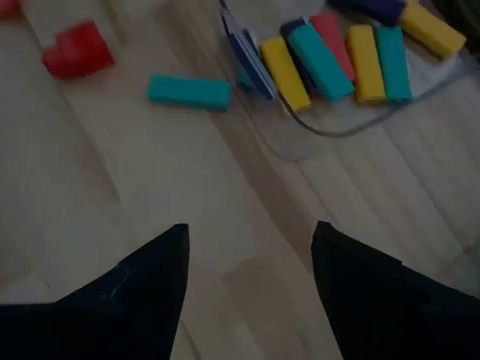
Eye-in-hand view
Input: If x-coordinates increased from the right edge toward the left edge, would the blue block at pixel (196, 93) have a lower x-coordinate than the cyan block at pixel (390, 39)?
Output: No
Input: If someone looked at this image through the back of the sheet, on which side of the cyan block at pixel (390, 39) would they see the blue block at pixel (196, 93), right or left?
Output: Right
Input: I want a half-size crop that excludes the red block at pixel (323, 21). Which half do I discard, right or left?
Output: Right
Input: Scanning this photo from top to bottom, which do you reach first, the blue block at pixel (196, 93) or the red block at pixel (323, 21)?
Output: The red block
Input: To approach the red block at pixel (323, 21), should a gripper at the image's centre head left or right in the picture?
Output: Right
